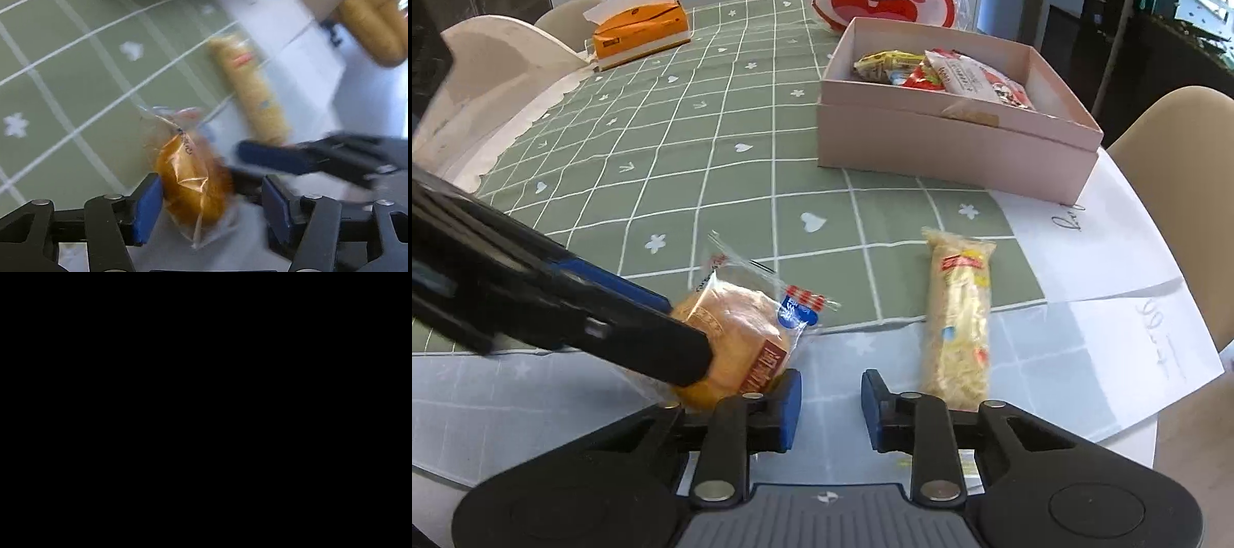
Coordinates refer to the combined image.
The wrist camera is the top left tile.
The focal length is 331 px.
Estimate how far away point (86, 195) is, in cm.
16.8
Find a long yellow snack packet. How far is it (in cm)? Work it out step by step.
Position in the image: (255, 93)
Edge pixels: (238, 96), (266, 81)
Span in the image = √((266 - 238)² + (96 - 81)²) = 32 px
Real span ≈ 2.6 cm
Distance from the camera = focal length × real span / span in the image = 331 × 2.6 / 32 = 26.9 cm
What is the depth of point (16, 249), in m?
0.06
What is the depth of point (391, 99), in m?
2.75
